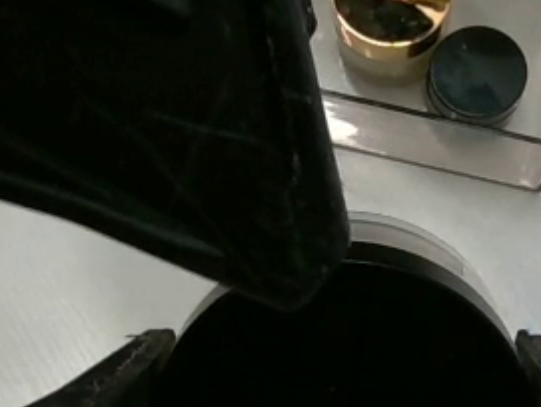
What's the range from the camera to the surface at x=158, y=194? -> About 8.3 cm.
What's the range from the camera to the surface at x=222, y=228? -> About 8.6 cm.
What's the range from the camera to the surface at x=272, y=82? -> About 7.9 cm.
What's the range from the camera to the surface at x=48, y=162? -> About 8.0 cm.
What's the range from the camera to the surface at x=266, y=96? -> About 7.9 cm.
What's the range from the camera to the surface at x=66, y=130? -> About 7.8 cm.
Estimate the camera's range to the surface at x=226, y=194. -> About 8.4 cm.
